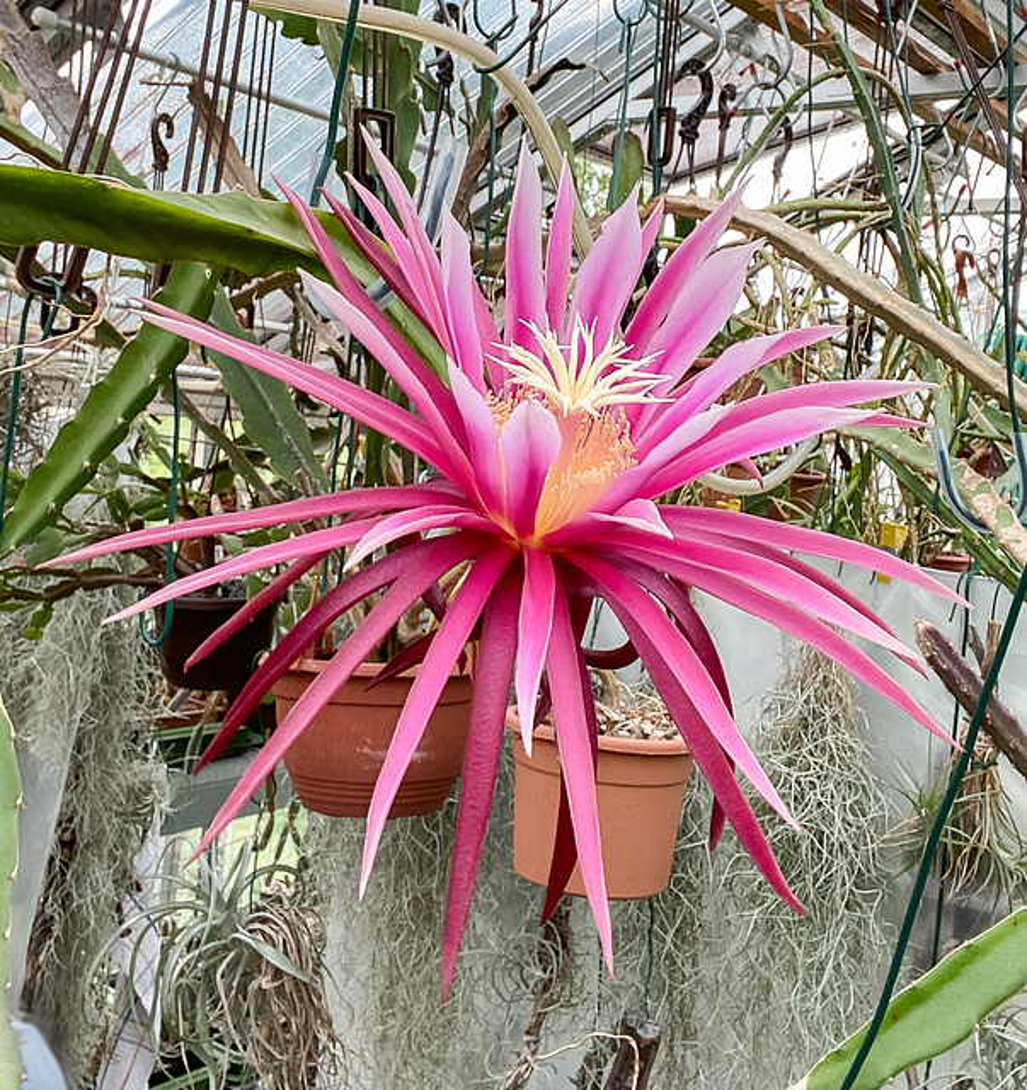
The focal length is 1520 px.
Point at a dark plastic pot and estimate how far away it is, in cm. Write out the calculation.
Pixel: (220, 659)
Edges: (160, 649), (273, 636)
Size in pixels = √((273 - 160)² + (649 - 636)²) = 114 px
True size ≈ 11.7 cm
Distance = focal length × true size / size in pixels = 1520 × 11.7 / 114 = 156.0 cm
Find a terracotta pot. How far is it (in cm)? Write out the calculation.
Pixel: (367, 740)
Edges: (278, 721), (462, 748)
Size in pixels = √((462 - 278)² + (748 - 721)²) = 186 px
True size ≈ 14.7 cm
Distance = focal length × true size / size in pixels = 1520 × 14.7 / 186 = 120.1 cm
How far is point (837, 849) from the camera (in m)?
1.442
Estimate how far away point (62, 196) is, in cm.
90.7
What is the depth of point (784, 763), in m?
1.496
